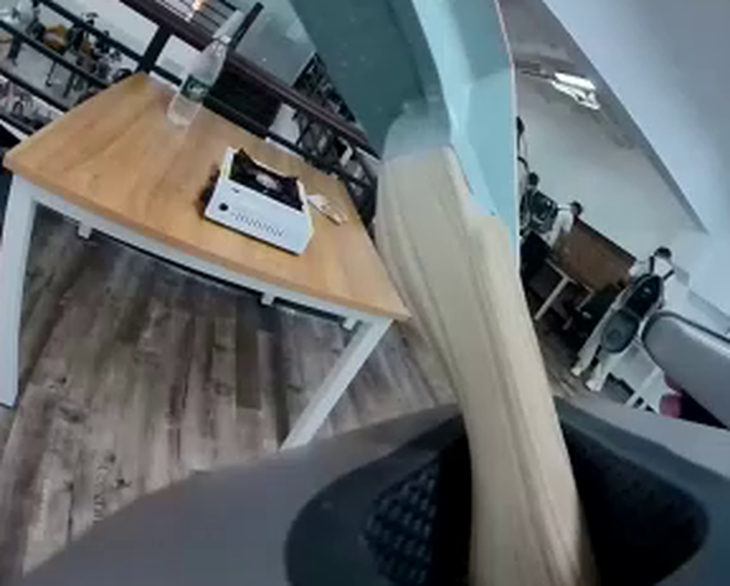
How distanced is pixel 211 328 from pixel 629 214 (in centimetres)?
459.9

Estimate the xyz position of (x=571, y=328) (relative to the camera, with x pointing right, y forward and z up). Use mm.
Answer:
(2519, 4363, -537)

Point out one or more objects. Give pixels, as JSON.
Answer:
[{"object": "pan", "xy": [422, 11]}]

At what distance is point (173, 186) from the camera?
3.114ft

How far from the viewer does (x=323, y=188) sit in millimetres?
1599

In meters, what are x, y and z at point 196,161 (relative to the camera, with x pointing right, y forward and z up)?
(-0.511, 1.122, 0.360)

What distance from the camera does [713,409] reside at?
0.13 metres

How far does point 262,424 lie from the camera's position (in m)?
1.52

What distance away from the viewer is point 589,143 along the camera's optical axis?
15.085 ft

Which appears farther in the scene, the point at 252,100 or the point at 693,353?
the point at 252,100

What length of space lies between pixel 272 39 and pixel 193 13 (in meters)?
1.36

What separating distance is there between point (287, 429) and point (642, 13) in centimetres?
299.4

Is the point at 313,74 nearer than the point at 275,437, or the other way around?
the point at 275,437

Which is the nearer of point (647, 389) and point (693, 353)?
point (693, 353)

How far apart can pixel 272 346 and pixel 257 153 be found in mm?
880

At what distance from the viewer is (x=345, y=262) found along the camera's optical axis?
3.854 ft

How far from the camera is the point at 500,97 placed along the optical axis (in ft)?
0.70

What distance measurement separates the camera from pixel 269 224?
0.97m
